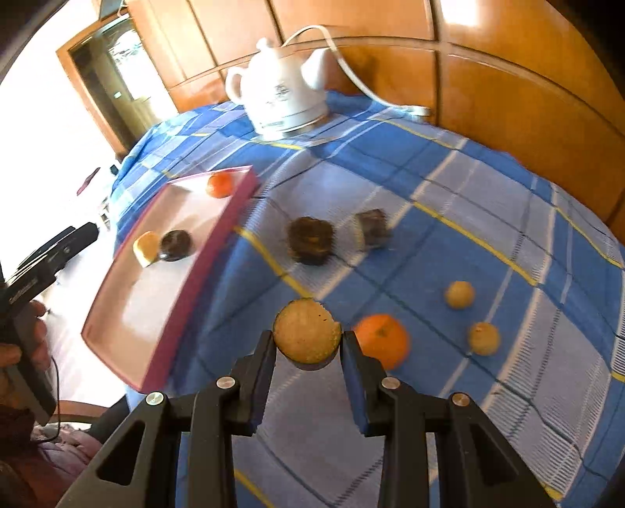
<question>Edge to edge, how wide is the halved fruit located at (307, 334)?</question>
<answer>~3.5 centimeters.</answer>
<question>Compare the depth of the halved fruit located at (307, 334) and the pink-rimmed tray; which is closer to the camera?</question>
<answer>The halved fruit.</answer>
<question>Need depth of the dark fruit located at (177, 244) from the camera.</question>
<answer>~25.8 centimeters.</answer>
